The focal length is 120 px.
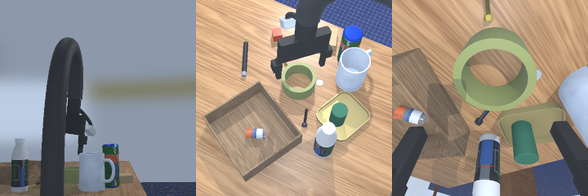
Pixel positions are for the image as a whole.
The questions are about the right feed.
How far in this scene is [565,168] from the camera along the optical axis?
229.6 cm

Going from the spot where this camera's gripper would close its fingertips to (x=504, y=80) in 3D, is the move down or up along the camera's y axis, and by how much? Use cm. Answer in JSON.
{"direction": "up", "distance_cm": 5.4}

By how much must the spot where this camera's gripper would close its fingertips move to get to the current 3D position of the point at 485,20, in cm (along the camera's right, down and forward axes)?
(-0.5, -11.4, 3.0)

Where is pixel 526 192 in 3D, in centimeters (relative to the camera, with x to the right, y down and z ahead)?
(33.0, 85.8, 112.0)

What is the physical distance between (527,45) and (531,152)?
16.2 centimetres

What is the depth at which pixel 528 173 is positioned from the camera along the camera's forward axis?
1.307 metres

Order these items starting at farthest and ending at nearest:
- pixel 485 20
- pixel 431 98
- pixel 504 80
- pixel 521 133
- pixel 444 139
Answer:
pixel 444 139, pixel 521 133, pixel 504 80, pixel 431 98, pixel 485 20

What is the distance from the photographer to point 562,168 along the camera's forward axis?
2295mm

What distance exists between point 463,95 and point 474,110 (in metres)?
0.089

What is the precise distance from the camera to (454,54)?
0.571 ft

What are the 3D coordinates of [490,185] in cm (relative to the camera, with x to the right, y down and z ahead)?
(0.0, 15.1, 21.5)

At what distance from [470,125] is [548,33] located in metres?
0.218

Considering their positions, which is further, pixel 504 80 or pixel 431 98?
pixel 504 80

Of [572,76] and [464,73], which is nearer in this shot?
[464,73]

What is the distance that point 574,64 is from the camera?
0.173m

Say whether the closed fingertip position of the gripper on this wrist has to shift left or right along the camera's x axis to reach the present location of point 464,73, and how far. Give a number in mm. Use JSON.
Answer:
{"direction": "left", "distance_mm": 31}

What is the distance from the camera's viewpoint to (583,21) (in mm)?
140

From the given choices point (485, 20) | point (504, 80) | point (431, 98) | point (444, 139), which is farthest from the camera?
point (444, 139)

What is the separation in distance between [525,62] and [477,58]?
0.248ft

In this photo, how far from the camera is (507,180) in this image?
1.064m

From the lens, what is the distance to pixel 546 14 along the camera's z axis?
0.138 metres

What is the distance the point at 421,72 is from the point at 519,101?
0.135 metres

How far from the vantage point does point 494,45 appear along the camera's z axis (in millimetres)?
117

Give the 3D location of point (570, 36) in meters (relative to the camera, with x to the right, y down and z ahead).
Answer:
(0.097, -0.075, 0.151)

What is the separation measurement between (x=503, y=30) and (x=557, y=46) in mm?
74

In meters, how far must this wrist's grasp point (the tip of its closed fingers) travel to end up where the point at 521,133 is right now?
0.138
